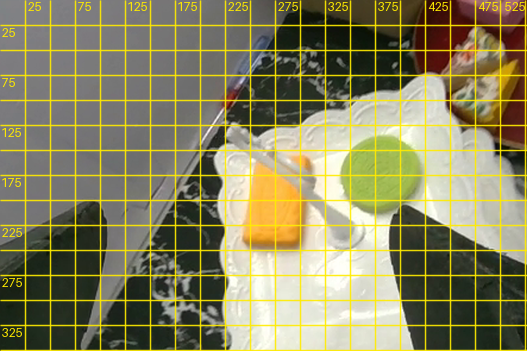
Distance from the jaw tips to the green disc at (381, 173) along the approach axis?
Estimated 8.8 cm.
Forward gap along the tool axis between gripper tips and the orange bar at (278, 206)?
Roughly 8.5 cm ahead of the tips.
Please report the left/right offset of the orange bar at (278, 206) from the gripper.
Maybe 1.6 cm right.
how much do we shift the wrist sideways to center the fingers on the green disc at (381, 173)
Roughly 7.2 cm right for the green disc at (381, 173).
